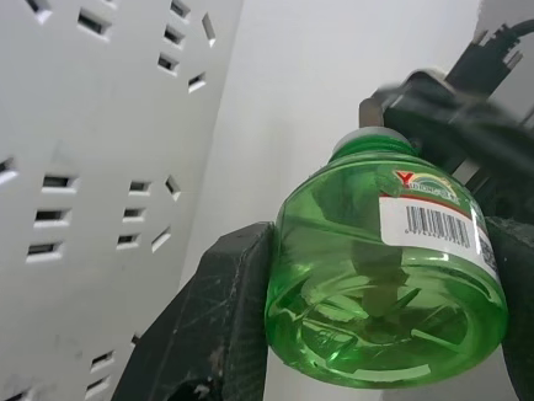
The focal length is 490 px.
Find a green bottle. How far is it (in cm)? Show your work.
Location: (385, 298)
Endpoints: (273, 258), (492, 258)
Apparent span = 492 - 273 = 219 px
Actual span ~ 3.9 cm
Depth = focal length * actual span / apparent span = 490 * 3.9 / 219 = 8.7 cm
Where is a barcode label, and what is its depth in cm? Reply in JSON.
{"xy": [410, 222], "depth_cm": 8.1}
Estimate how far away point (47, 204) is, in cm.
8.5
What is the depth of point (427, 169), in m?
0.095
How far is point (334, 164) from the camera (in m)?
0.100
